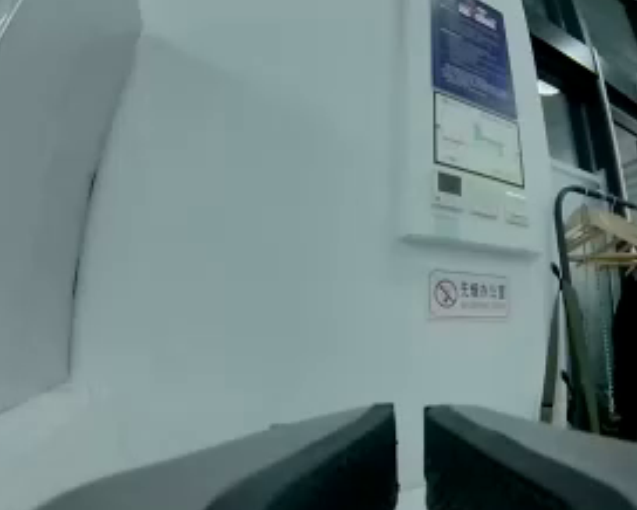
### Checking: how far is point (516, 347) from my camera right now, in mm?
797

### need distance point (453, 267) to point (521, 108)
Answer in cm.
57.3

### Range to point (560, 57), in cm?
151.5

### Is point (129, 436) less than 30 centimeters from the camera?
no

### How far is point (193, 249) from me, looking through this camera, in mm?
639

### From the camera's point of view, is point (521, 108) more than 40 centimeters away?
yes

